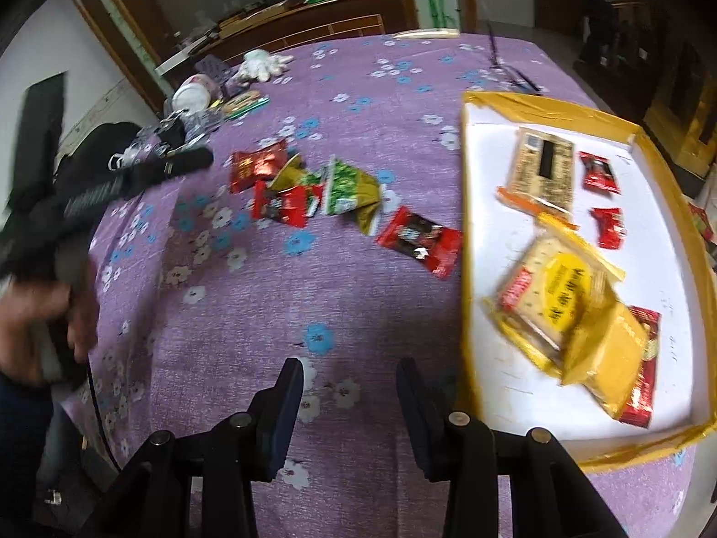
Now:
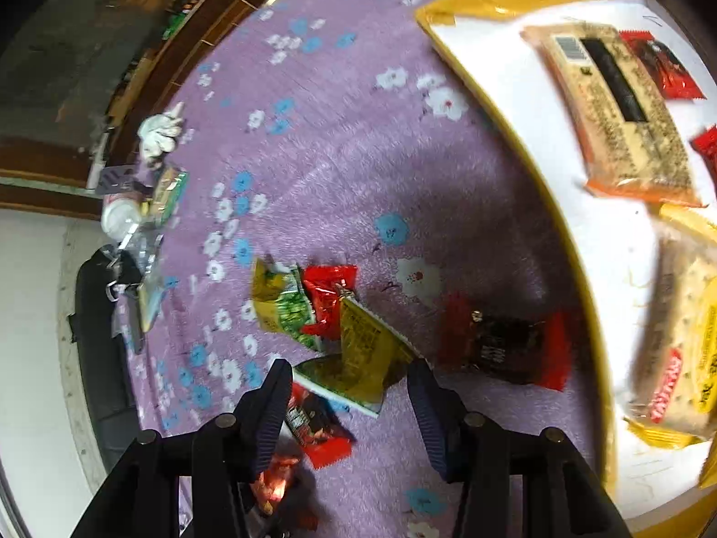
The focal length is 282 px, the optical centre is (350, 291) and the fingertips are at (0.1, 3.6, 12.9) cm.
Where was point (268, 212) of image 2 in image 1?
[319, 142]
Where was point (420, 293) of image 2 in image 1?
[385, 207]
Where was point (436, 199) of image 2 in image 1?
[416, 174]
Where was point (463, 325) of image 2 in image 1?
[399, 219]
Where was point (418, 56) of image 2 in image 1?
[454, 115]
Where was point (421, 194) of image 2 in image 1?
[410, 169]
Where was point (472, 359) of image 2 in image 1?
[396, 236]
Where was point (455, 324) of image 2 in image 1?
[395, 222]
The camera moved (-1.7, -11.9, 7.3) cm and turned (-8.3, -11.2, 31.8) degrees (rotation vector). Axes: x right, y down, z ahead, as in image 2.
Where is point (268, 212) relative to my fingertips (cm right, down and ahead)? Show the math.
Match in image 1: (319, 142)
Lens distortion: too large to triangulate
Depth: about 20.1 cm
Right of the camera: about -6.2 cm
Down from the camera: about -6.0 cm
From the fingertips = (right, down, depth) - fingertips = (-6.2, -6.0, 20.1) - (0.1, 3.6, 12.9) = (-6.3, -9.6, 7.2) cm
Is that point where the fingertips would close? no
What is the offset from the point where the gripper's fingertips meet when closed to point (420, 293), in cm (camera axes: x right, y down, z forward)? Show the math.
Match in image 1: (385, 207)
Lens distortion: small
With the camera's turn undone = (385, 207) rotated by (8.3, 11.2, -31.8) degrees = (377, 137)
Disparity in y = 137 - 293 = -156 px
Pixels from centre = 137 - 291 = -154 px
Depth = (focal length * move down - pixels from centre * move ahead) / disparity = (282 * (-11.9) - (-154) * 7.3) / (-156) = (-3355.8 - (-1124.2)) / (-156) = -2231.6 / (-156) = 14.3 cm
Right of the camera = (x - centre x) * depth / focal length = (420 - 350) * 14.3 / 282 = 3.5 cm
Down from the camera = (y - centre y) * depth / focal length = (293 - 291) * 14.3 / 282 = 0.1 cm
From the fingertips = (right, down, depth) - fingertips = (3.5, 0.1, 14.3) - (0.1, 3.6, 12.9) = (3.4, -3.5, 1.4) cm
Is that point where the fingertips would close? no
